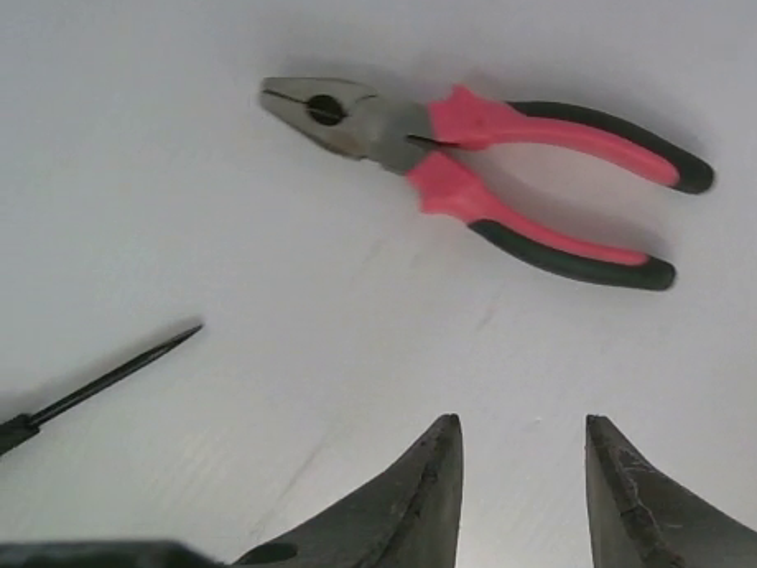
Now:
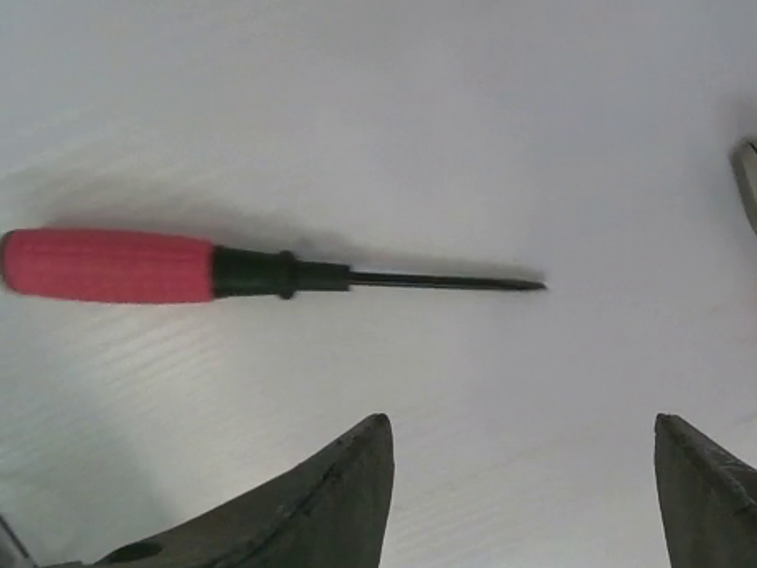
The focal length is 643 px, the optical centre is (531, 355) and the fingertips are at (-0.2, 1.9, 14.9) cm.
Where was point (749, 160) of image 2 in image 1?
[275, 103]
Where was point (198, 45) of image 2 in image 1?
out of view
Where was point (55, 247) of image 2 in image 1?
out of view
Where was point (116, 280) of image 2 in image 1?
out of view
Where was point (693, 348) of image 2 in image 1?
[380, 293]
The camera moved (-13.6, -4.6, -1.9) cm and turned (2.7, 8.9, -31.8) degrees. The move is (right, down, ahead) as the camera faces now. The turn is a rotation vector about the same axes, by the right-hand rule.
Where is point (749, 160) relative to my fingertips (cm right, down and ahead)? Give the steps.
In image 1: (275, 103)
Lens distortion: small
Corrected for the turn = (275, 103) rotated by (-2.7, -8.9, 31.8) degrees = (339, -4)
Shift in x = 339 - 749 = -410 px
Pixels from centre = 339 - 531 = -192 px
Depth = (focal length × move right - pixels from centre × move ahead) / shift = (643 × (-13.6) - (-192) × (-1.9)) / (-410) = (-8744.8 - 364.8) / (-410) = -9109.6 / (-410) = 22.2 cm
Right of the camera = (x - centre x) × depth / focal length = (749 - 531) × 22.2 / 643 = 7.5 cm
Down from the camera = (y - centre y) × depth / focal length = (160 - 355) × 22.2 / 643 = -6.7 cm
Offset = (right, down, depth) - fingertips = (7.5, -6.7, 22.2) - (-0.2, 1.9, 14.9) = (7.7, -8.6, 7.3) cm
Between the fingers? no
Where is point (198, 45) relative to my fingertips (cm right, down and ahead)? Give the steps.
In image 1: out of view, so can't triangulate
Estimated depth ≈ 19.4 cm
Right of the camera ≈ -10.2 cm
Down from the camera ≈ -9.5 cm
Offset = (right, down, depth) - fingertips = (-10.2, -9.5, 19.4) - (-0.2, 1.9, 14.9) = (-10.0, -11.4, 4.5) cm
Between the fingers? no
